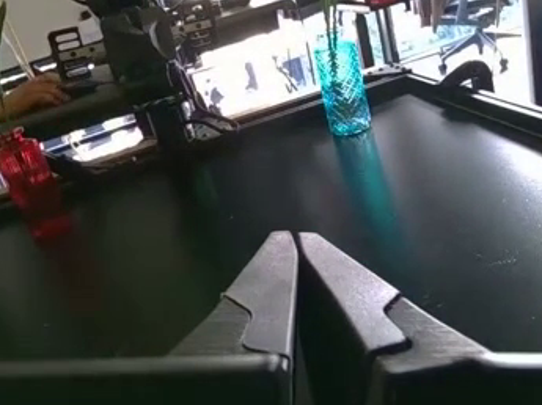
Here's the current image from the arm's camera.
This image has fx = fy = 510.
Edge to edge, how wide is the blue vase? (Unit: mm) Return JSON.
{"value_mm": 53}
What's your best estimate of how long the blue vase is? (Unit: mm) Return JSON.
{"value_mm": 120}
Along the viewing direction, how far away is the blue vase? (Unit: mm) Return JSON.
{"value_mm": 649}
